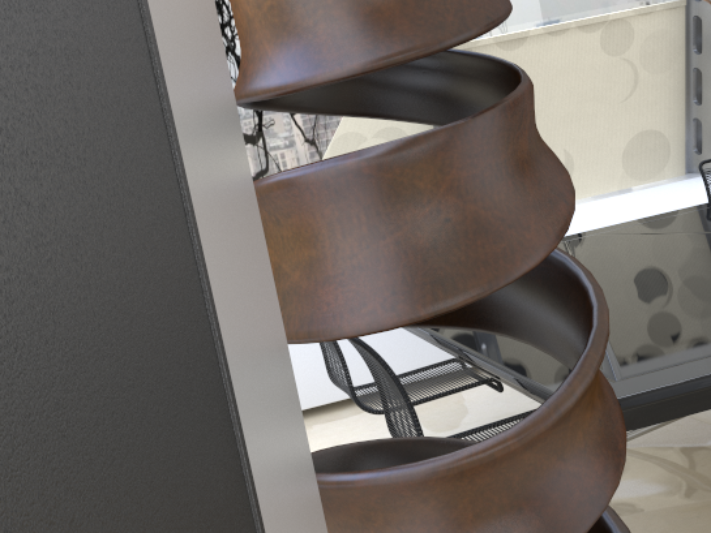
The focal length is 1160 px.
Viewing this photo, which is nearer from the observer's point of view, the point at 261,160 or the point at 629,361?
the point at 629,361

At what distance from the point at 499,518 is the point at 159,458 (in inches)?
43.2

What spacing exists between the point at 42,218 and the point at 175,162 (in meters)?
0.21

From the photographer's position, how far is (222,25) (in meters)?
5.85

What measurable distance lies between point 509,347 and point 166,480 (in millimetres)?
3009

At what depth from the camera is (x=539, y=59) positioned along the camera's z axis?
6322mm

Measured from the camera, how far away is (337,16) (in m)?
1.41

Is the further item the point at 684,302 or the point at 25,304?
the point at 684,302

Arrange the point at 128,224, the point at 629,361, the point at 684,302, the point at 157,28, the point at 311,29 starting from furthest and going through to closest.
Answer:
the point at 684,302, the point at 629,361, the point at 311,29, the point at 157,28, the point at 128,224

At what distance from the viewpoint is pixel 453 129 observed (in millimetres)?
1396

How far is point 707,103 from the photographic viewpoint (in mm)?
6521

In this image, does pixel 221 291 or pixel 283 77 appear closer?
pixel 221 291

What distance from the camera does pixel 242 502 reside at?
54cm

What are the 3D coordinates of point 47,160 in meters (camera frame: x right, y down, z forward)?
(-0.09, -0.03, 0.35)

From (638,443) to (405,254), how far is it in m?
3.45

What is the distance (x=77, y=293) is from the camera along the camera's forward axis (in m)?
0.35

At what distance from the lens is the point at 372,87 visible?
1.76 meters

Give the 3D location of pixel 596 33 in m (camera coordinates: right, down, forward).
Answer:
(1.32, -1.28, 6.36)

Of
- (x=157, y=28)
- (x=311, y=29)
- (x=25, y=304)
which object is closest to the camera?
(x=25, y=304)

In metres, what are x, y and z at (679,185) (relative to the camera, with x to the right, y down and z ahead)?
(1.83, -0.46, 6.57)

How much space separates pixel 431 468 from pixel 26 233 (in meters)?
1.14

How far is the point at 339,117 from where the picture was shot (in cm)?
620

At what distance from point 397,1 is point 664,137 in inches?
221
